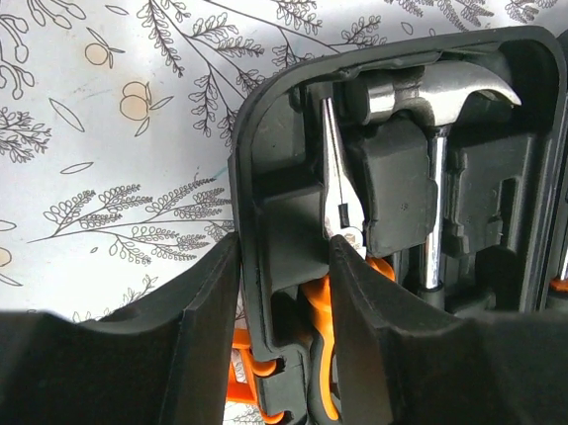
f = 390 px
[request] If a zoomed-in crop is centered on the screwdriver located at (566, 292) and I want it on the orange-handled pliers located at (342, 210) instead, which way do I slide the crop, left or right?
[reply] left
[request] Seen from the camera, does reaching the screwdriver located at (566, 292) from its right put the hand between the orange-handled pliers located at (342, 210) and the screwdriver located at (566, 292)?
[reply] no
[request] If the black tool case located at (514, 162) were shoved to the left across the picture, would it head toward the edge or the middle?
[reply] the middle
